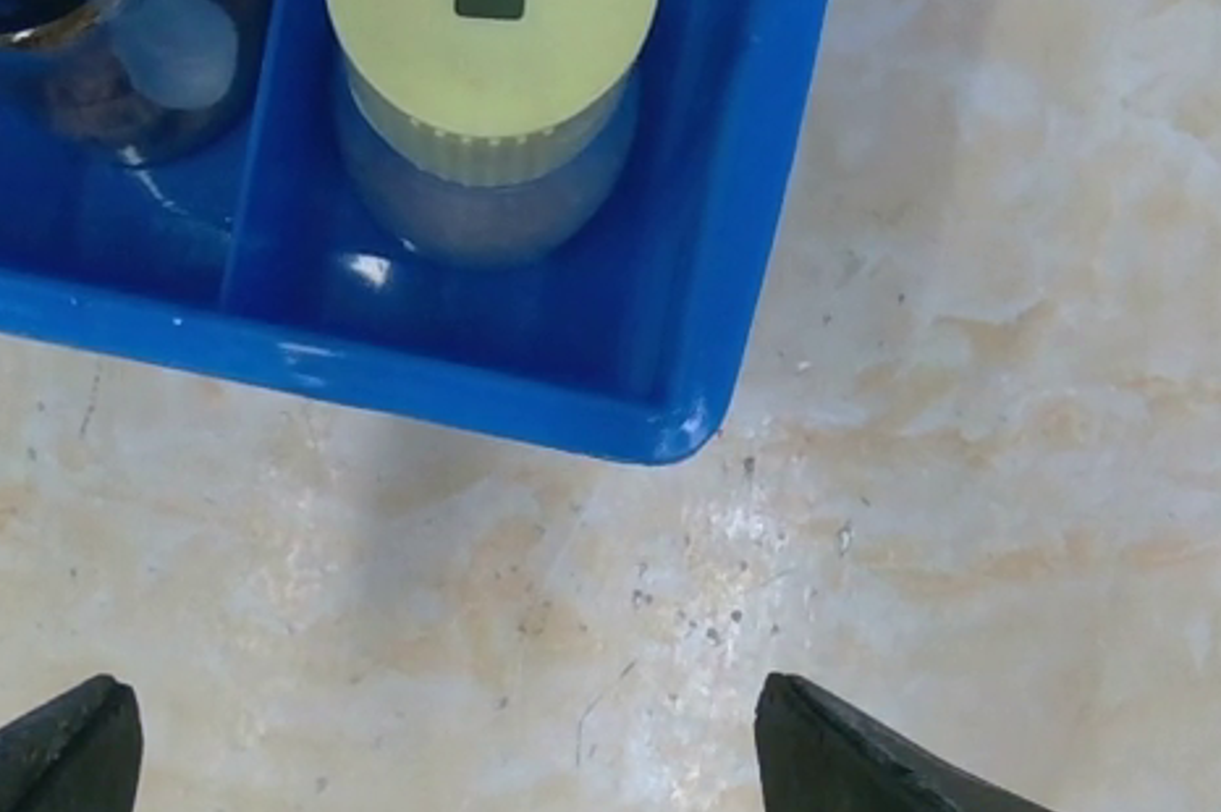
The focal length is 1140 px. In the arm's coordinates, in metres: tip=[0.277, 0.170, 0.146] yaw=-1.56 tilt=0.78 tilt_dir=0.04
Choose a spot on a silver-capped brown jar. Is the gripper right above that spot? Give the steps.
Silver-capped brown jar: at (95, 3)
Spot straight below the gripper: (471, 574)
Offset right in the picture ≈ -0.056 m
Offset up in the picture ≈ 0.101 m
Picture right, in the arm's axes = (cos(yaw), sin(yaw)) = (cos(-1.56), sin(-1.56)) = (0.011, -1.000)
Picture up, in the arm's axes = (-sin(yaw), cos(yaw)) = (1.000, 0.011)
Move = offset right * picture right + offset up * picture up = -0.056 * (0.011, -1.000) + 0.101 * (1.000, 0.011) = (0.100, 0.057) m
Goal = tip + move = (0.277, 0.170) + (0.100, 0.057) = (0.377, 0.227) m
Distance to move = sqrt(0.100^2 + 0.057^2) = 0.115 m
Lined up (within 0.02 m)? 0.115 >= 0.02, so no
